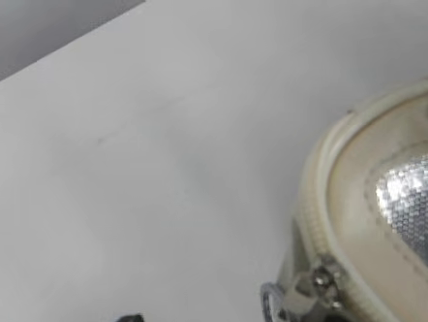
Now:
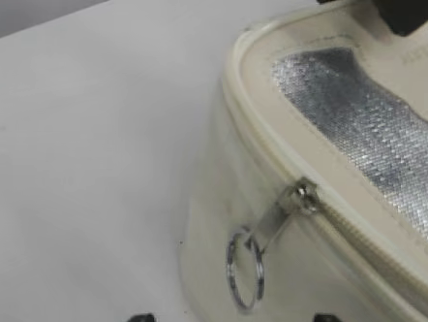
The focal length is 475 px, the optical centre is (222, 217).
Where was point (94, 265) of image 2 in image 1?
[159, 315]
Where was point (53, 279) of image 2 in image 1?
out of view
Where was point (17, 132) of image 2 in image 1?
[85, 138]
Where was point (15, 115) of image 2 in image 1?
[83, 116]
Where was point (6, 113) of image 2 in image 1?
[74, 114]
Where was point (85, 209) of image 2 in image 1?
[153, 239]
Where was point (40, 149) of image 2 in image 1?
[107, 161]
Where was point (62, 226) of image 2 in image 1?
[127, 262]
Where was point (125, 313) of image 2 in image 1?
out of view
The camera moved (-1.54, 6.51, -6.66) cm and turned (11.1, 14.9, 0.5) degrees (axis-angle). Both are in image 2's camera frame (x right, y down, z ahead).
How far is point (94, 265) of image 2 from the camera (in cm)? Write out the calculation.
Same point in image 1: (159, 315)
Lens distortion: small
Corrected for the turn = (159, 315) rotated by (-11.1, -14.9, -0.5) degrees = (18, 430)
Shift in y = 430 - 265 = 165 px
Pixels from centre = 430 - 217 = 213 px
Depth = (focal length * move down - pixels from centre * move ahead) / shift = (475 * 6.51 - 213 * (-6.66)) / 165 = (3092.25 - (-1418.58)) / 165 = 4510.83 / 165 = 27.3 cm
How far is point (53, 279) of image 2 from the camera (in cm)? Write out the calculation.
Same point in image 1: out of view, so can't triangulate
Depth ≈ 26.6 cm
